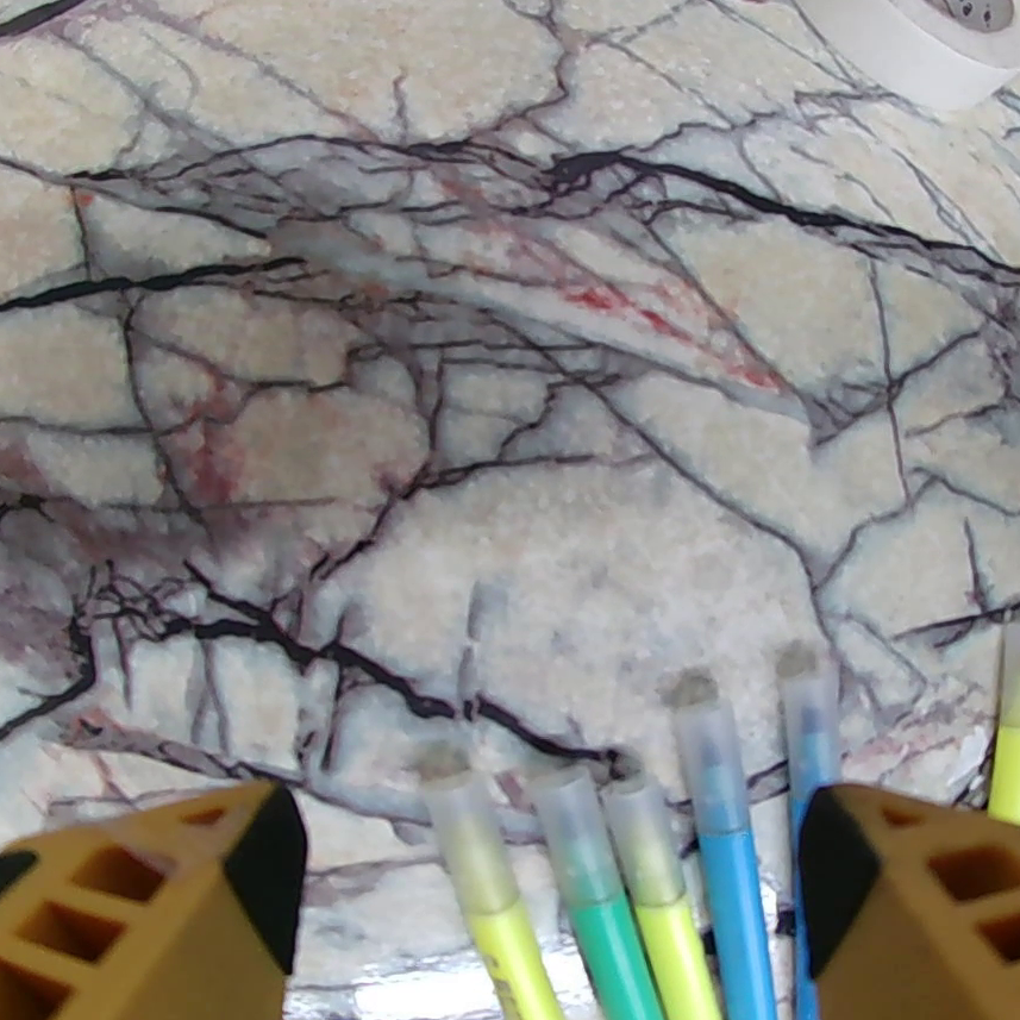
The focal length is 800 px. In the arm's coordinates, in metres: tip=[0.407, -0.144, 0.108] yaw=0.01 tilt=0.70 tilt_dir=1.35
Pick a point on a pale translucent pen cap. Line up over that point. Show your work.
Pale translucent pen cap: at (463, 817)
Going straight down, the gripper lands at: (436, 704)
Gap right in the image: about 0.006 m
Gap up in the image: about -0.027 m
Image right, in the arm's axes = (cos(yaw), sin(yaw)) = (cos(0.01), sin(0.01)) = (1.000, 0.010)
Image up, in the arm's axes = (-sin(yaw), cos(yaw)) = (-0.010, 1.000)
Move = gap right * image right + gap up * image up = 0.006 * (1.000, 0.010) + (-0.027) * (-0.010, 1.000) = (0.006, -0.027) m
Target = tip + move = (0.407, -0.144) + (0.006, -0.027) = (0.413, -0.171) m
Length of the move = sqrt(0.006^2 + (-0.027)^2) = 0.028 m
Lined up before the move (within 0.02 m)? 0.028 >= 0.02, so no
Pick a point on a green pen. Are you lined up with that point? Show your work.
Green pen: at (563, 795)
Going straight down, the gripper lands at: (436, 704)
Gap right in the image: about 0.030 m
Gap up in the image: about -0.022 m
Image right, in the arm's axes = (cos(yaw), sin(yaw)) = (cos(0.01), sin(0.01)) = (1.000, 0.010)
Image up, in the arm's axes = (-sin(yaw), cos(yaw)) = (-0.010, 1.000)
Move = gap right * image right + gap up * image up = 0.030 * (1.000, 0.010) + (-0.022) * (-0.010, 1.000) = (0.030, -0.022) m
Target = tip + move = (0.407, -0.144) + (0.030, -0.022) = (0.437, -0.166) m
Length of the move = sqrt(0.030^2 + (-0.022)^2) = 0.037 m
Lined up (within 0.02 m)? 0.037 >= 0.02, so no
